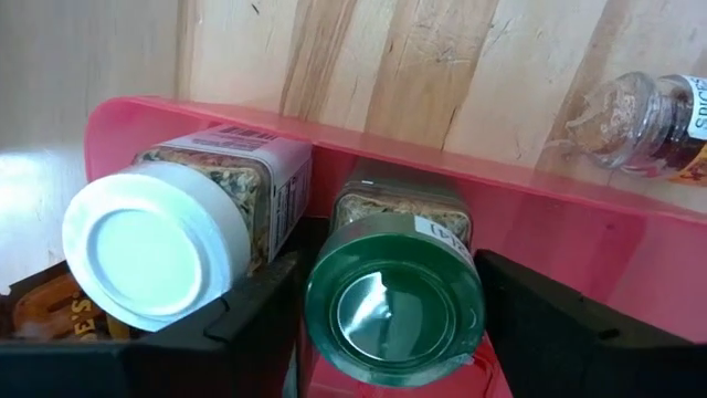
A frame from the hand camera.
To slide the brown packet at (50, 311) toward the spice jar at (636, 128), which way should I push it, left or right, from the camera's view?
Right

Which border of the image, left or right, is nearer to the spice jar at (636, 128)?
Right

If both were identical tools, which would look larger to this wrist camera, the spice jar at (636, 128) or the green-capped jar at (396, 315)?
The green-capped jar

Exchanging the green-capped jar at (396, 315) with the brown packet at (50, 311), does the green-capped jar at (396, 315) travel toward the image's right or left side?
Left

